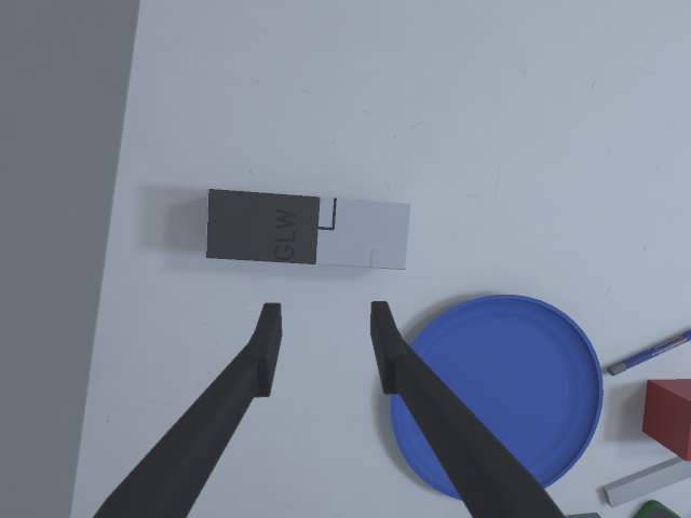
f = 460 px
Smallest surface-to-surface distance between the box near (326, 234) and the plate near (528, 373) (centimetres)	5.2
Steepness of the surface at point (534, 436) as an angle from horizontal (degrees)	0
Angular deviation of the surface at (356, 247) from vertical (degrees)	90
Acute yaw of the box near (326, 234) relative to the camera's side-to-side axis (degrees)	4
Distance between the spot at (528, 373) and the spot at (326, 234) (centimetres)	20.5
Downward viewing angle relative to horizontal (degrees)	81
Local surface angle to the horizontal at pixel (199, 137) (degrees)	0
